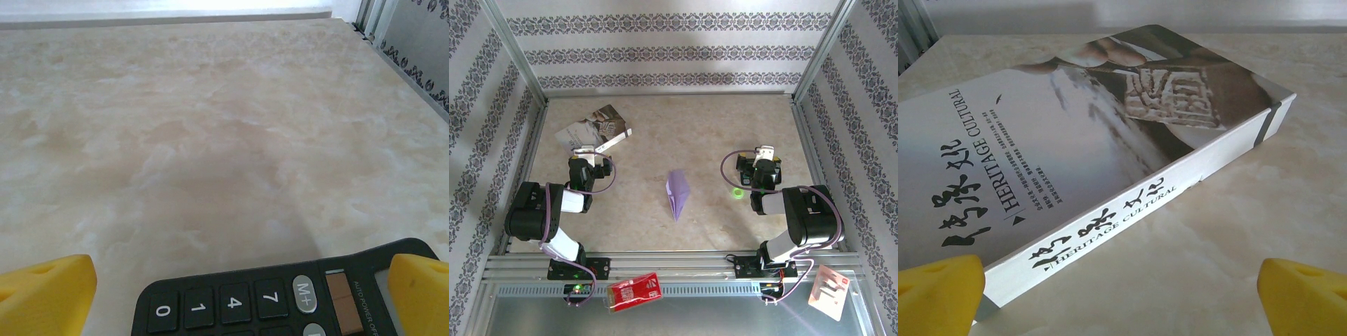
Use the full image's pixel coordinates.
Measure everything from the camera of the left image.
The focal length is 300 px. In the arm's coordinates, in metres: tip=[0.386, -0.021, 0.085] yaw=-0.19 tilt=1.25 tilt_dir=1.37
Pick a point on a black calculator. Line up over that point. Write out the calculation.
Black calculator: pixel (257, 300)
Where the gripper would land: (240, 325)
Error right in the picture ~ 0.008 m
Error up in the picture ~ 0.012 m
Picture right, in the arm's axes = (cos(yaw), sin(yaw)) = (cos(-0.19), sin(-0.19)) = (0.982, -0.189)
Picture up, in the arm's axes = (-sin(yaw), cos(yaw)) = (0.189, 0.982)
Move = error right * picture right + error up * picture up = 0.008 * (0.982, -0.189) + 0.012 * (0.189, 0.982) = (0.010, 0.010) m
Goal = tip + move = (0.386, -0.021) + (0.010, 0.010) = (0.396, -0.011) m
Distance to move = sqrt(0.010**2 + 0.010**2) = 0.014 m
Lined up already (within 0.02 m)? 0.014 < 0.02, so yes
